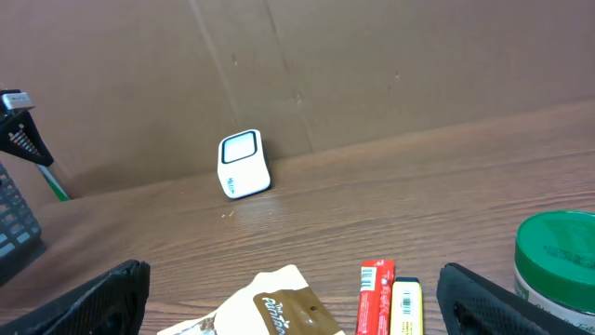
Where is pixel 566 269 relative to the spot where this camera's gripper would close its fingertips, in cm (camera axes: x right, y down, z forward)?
(15.4, 2.4, 7.5)

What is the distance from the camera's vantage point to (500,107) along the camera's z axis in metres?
0.522

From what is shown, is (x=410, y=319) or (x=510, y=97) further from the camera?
(x=510, y=97)

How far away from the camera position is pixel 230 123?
26.37 inches

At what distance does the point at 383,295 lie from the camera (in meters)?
0.277

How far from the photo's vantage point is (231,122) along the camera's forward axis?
0.667 m

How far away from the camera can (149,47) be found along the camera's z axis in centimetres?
62.9

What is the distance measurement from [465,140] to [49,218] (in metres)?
1.025

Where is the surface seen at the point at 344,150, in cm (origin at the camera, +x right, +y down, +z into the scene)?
(9.9, -3.2, 60.9)

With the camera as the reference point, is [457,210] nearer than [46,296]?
Yes

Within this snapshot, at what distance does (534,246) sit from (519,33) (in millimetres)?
429

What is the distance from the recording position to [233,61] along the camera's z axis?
60.0 centimetres

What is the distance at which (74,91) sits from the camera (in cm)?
73.7

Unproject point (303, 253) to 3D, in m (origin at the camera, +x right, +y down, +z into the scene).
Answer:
(0.011, 0.109, 0.376)

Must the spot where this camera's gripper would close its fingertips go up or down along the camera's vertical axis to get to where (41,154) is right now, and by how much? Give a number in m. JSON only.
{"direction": "up", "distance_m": 0.051}

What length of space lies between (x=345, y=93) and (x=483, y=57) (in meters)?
0.235

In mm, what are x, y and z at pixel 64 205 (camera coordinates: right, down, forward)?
(-681, 116, 883)

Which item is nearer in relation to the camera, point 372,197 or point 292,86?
point 372,197

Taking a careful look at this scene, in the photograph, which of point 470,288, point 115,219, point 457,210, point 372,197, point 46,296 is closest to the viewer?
point 470,288

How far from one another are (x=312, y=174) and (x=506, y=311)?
49.5cm

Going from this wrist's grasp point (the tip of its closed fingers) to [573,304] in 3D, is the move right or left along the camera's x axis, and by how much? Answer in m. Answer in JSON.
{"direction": "right", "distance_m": 0.156}

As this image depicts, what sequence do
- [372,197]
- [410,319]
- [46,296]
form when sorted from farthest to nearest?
[46,296] → [372,197] → [410,319]

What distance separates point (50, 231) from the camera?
721mm

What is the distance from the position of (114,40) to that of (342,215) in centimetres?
60.6

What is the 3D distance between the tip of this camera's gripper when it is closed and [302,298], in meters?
0.235

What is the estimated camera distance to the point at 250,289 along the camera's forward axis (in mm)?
329

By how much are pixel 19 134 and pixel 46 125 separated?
0.510 m
